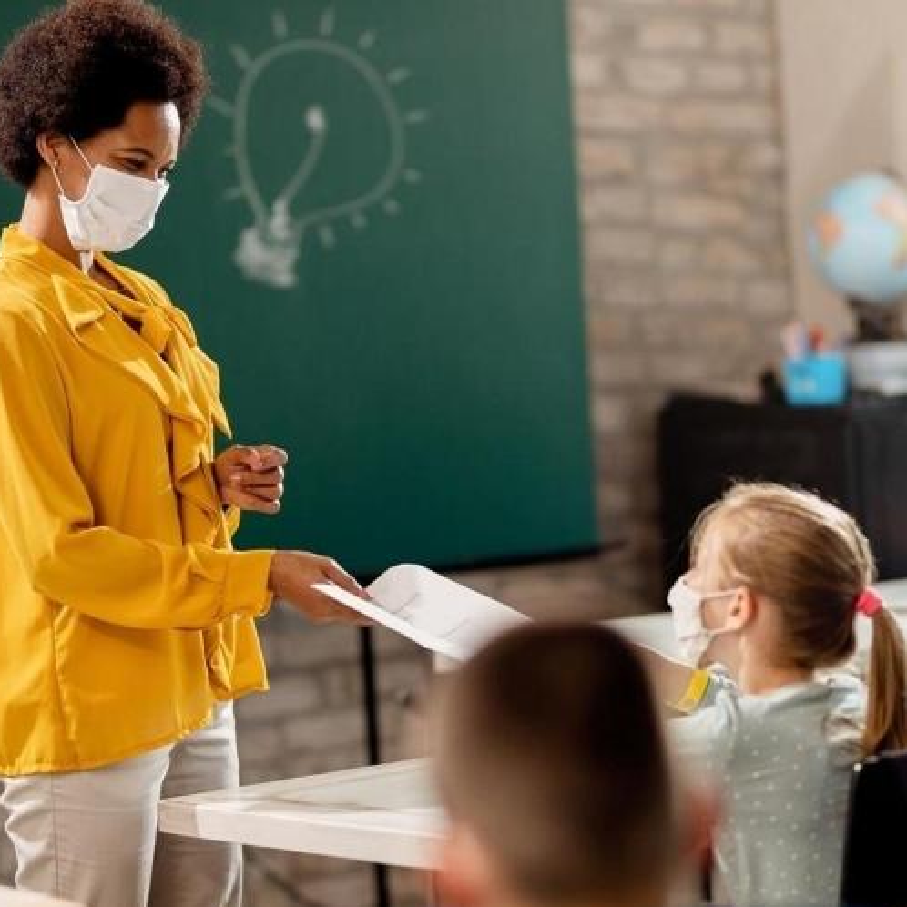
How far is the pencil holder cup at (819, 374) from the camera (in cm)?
558.6
